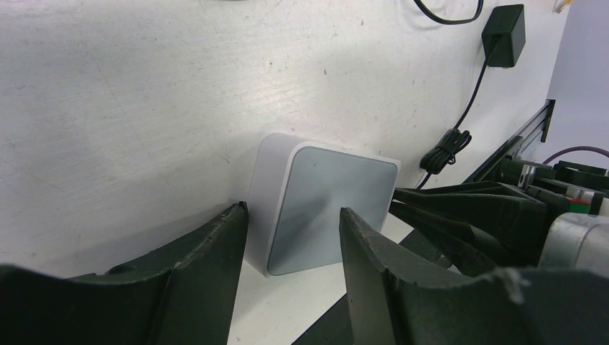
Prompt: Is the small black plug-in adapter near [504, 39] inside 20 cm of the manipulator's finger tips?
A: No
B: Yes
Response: A

